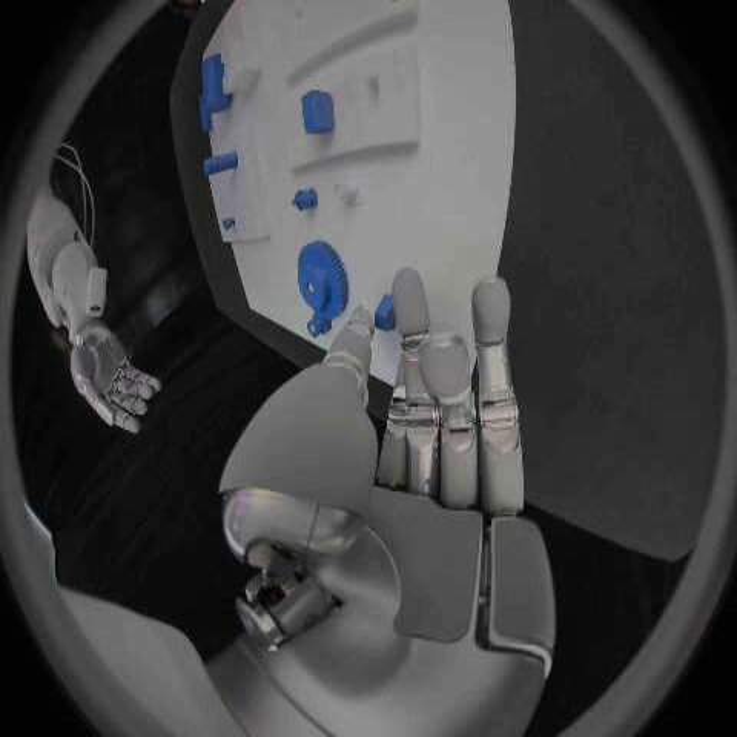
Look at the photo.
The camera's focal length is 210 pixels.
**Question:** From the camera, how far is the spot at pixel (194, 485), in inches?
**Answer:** 21 in

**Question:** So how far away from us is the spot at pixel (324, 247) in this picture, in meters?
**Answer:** 0.16 m

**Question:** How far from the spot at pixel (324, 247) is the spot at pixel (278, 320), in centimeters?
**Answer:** 16 cm

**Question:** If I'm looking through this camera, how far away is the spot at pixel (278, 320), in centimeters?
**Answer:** 29 cm

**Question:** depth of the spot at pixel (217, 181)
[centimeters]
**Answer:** 20 cm

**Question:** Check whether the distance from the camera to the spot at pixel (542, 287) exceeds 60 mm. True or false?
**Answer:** true

